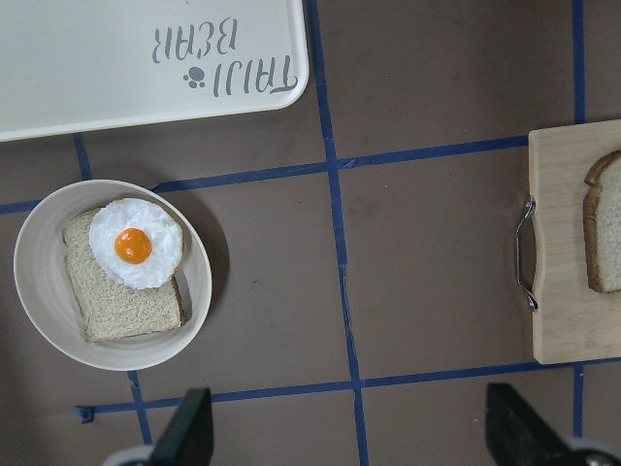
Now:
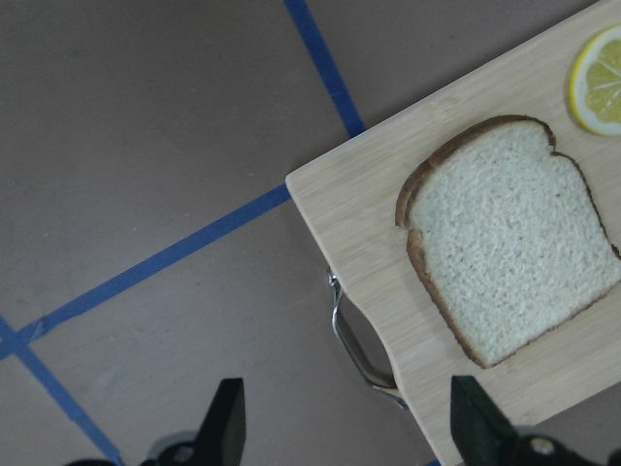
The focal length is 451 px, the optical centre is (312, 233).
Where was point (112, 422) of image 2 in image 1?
[354, 241]
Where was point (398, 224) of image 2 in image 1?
[586, 181]
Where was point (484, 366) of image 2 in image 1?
[602, 290]
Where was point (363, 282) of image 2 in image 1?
[550, 208]
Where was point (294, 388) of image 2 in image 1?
[469, 267]
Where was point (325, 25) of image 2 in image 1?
[589, 58]
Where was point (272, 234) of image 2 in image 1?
[506, 162]
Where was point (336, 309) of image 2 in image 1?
[521, 223]
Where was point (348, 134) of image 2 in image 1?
[574, 122]
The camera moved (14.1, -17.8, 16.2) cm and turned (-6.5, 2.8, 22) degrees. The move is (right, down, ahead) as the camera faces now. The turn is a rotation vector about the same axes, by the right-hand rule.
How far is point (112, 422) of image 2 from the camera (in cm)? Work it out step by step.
Same point in image 1: (354, 241)
Lens distortion: small
Without the rotation = (354, 241) rotated by (6.5, -2.8, -22) degrees = (323, 179)
Shift in y = 179 − 422 = -243 px
Pixels from centre = 179 − 233 = -54 px
Depth = (focal length × move down − pixels from centre × move ahead) / shift = (451 × (-17.8) − (-54) × 16.2) / (-243) = (-8027.8 − (-874.8)) / (-243) = -7153 / (-243) = 29.4 cm
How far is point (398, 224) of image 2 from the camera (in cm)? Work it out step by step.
Same point in image 1: (586, 181)
Lens distortion: small
Without the rotation = (586, 181) rotated by (6.5, -2.8, -22) degrees = (516, 35)
Shift in y = 35 − 224 = -189 px
Pixels from centre = 35 − 233 = -198 px
Depth = (focal length × move down − pixels from centre × move ahead) / shift = (451 × (-17.8) − (-198) × 16.2) / (-189) = (-8027.8 − (-3207.6)) / (-189) = -4820.2 / (-189) = 25.5 cm
